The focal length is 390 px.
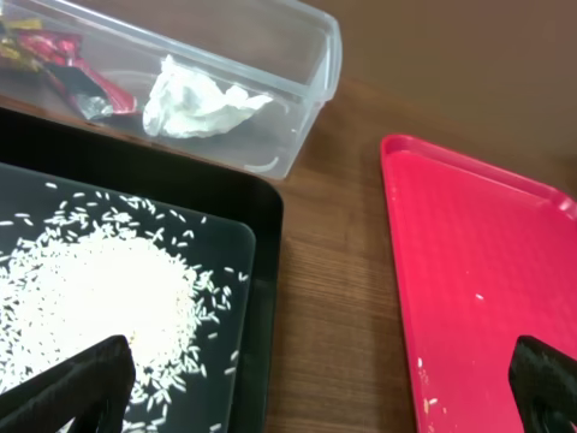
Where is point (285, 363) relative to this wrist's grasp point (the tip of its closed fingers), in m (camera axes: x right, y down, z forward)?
(-0.010, 0.057, 0.146)

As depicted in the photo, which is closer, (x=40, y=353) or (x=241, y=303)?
(x=40, y=353)

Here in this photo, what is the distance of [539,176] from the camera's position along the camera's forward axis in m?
0.55

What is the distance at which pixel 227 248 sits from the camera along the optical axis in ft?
0.93

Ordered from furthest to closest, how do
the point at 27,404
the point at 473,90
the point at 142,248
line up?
the point at 473,90 → the point at 142,248 → the point at 27,404

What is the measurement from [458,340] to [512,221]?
212mm

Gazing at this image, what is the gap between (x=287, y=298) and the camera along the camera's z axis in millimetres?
274

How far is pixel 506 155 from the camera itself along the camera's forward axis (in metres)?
0.56

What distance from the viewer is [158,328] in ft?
0.76

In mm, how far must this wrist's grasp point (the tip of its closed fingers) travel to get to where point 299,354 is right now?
162

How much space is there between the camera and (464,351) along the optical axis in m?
0.28

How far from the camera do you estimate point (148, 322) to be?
23.1 cm

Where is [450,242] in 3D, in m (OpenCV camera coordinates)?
(0.158, 0.025, 0.368)

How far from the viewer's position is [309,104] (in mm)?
287

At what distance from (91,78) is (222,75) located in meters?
0.10

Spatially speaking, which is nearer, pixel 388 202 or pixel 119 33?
pixel 119 33

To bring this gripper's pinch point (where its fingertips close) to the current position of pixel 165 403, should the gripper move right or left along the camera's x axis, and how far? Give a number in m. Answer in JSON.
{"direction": "left", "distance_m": 0.071}

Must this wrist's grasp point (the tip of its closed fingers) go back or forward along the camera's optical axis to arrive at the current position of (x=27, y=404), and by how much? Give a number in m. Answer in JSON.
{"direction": "back", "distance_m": 0.028}

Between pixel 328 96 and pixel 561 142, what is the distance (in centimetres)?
51.8

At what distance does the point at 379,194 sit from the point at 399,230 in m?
0.05

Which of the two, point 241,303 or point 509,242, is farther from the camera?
point 509,242

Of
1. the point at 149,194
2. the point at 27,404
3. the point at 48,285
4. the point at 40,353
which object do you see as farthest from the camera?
the point at 149,194

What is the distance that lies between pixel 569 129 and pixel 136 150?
2.066 ft

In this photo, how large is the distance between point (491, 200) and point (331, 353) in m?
0.31

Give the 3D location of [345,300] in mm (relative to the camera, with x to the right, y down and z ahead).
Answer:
(43, 62, 287)

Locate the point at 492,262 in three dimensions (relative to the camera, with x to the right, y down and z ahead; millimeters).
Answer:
(200, 46, 366)

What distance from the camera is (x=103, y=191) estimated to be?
11.30 inches
